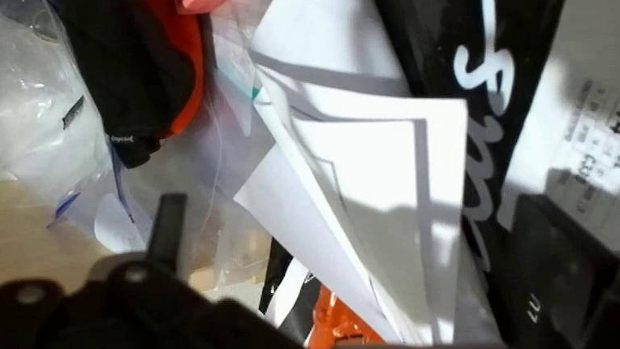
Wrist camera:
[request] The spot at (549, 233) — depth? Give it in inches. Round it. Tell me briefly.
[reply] Estimated at 6 in.
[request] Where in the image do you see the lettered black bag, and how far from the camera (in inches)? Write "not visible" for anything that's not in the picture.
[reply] (531, 26), 8 in
